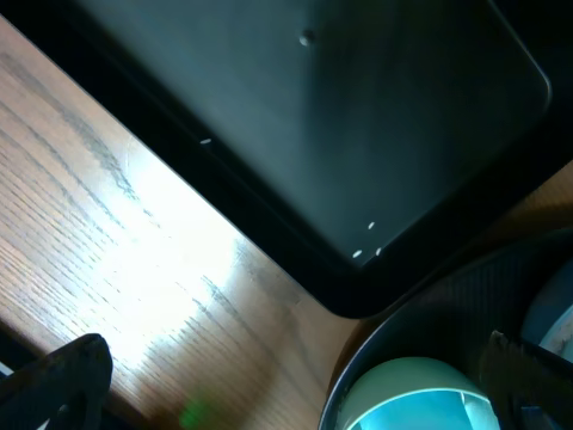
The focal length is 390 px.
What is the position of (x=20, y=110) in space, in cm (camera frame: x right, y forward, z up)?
(-15.7, 23.1, 6.2)

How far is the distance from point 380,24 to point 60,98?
18.8cm

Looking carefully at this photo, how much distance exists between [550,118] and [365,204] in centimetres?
11.8

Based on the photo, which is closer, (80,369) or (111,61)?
(80,369)

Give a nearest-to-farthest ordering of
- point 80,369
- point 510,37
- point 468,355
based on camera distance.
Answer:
1. point 80,369
2. point 510,37
3. point 468,355

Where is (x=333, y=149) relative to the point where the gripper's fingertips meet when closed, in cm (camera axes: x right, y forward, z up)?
(2.7, 13.9, 7.3)

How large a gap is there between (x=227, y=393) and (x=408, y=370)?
13.5 centimetres

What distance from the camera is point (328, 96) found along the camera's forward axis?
0.224m

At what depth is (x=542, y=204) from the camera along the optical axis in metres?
0.242

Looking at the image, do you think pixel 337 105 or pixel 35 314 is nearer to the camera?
pixel 337 105

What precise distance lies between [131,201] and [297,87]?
12.5 centimetres

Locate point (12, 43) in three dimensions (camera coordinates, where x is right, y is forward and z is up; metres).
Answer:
(-0.153, 0.220, 0.096)

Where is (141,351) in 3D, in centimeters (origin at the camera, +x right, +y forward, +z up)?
(-10.4, 28.1, -9.9)

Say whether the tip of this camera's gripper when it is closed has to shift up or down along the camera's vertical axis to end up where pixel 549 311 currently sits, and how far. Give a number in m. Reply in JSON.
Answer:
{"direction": "down", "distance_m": 0.021}

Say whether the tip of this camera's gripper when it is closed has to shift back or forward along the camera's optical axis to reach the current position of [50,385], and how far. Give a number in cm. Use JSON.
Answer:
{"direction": "back", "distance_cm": 2.1}

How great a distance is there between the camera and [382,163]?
0.235 metres

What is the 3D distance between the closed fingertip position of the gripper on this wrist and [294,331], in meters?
0.184

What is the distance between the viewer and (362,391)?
256mm

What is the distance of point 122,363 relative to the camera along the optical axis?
0.285 metres

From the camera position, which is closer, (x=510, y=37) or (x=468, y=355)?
(x=510, y=37)

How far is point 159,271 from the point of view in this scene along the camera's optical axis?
0.261 metres

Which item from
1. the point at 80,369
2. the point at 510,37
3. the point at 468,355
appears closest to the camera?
the point at 80,369

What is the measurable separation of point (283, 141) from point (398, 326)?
0.483ft

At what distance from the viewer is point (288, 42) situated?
216 millimetres

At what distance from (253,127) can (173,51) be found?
60 mm

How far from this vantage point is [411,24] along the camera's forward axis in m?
0.211

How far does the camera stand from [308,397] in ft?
0.955
